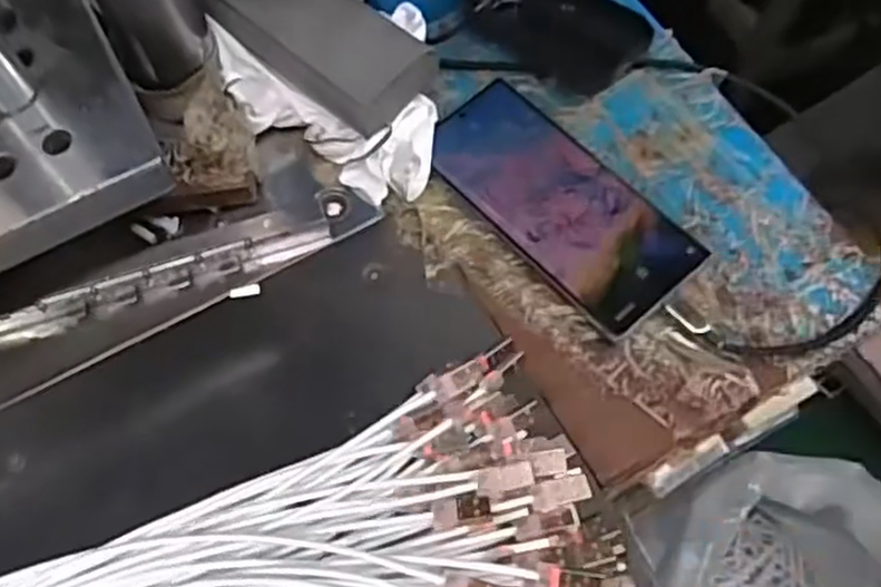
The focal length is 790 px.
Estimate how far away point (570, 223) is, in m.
0.425
